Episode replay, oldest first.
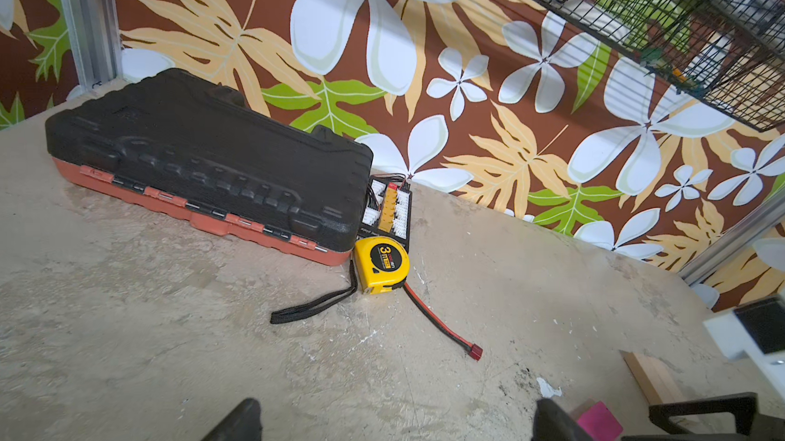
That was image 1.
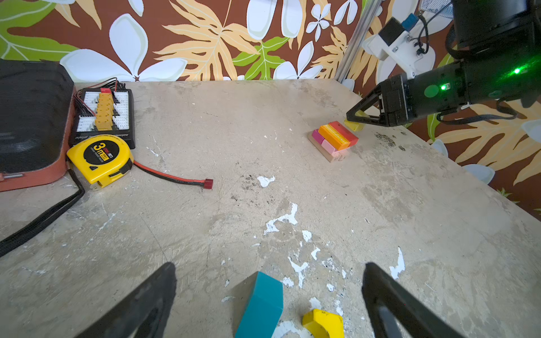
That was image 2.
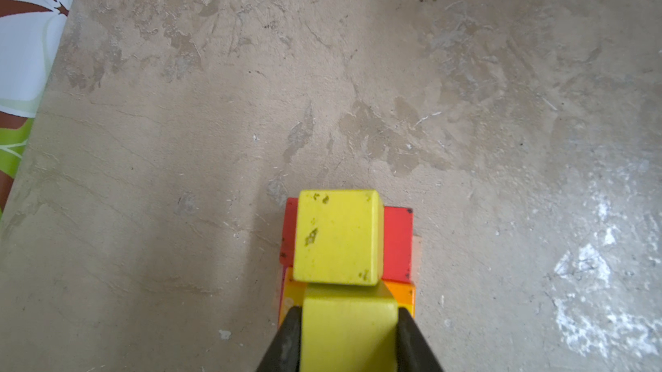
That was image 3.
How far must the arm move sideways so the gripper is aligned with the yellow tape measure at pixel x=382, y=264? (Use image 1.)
Left by 1.2 cm.
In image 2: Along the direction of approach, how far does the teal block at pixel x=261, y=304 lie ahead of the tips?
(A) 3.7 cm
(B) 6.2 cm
A
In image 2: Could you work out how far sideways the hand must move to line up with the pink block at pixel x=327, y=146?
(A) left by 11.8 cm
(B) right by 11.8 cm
B
